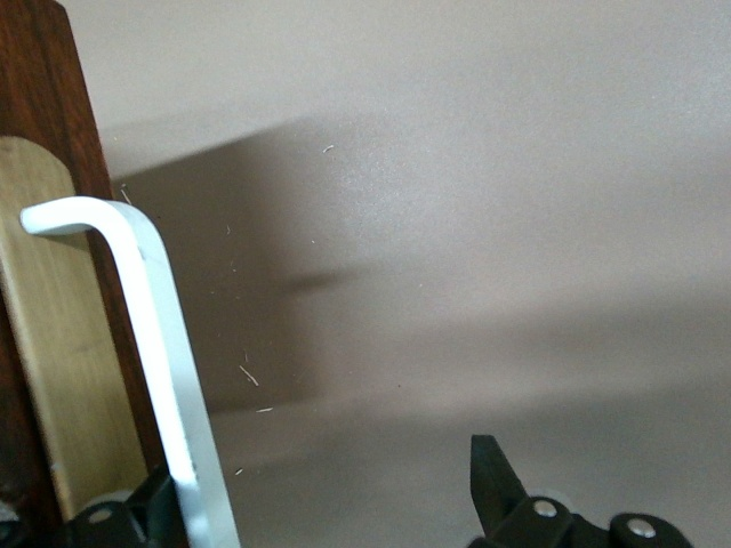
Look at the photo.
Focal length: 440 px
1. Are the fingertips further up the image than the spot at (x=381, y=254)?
No.
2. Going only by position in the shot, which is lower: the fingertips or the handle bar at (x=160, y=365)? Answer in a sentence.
The fingertips are lower in the shot.
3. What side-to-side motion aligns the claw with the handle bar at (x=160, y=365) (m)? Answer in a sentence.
The horizontal offset in the image from the tool tip to the handle bar at (x=160, y=365) is 0.05 meters to the left.
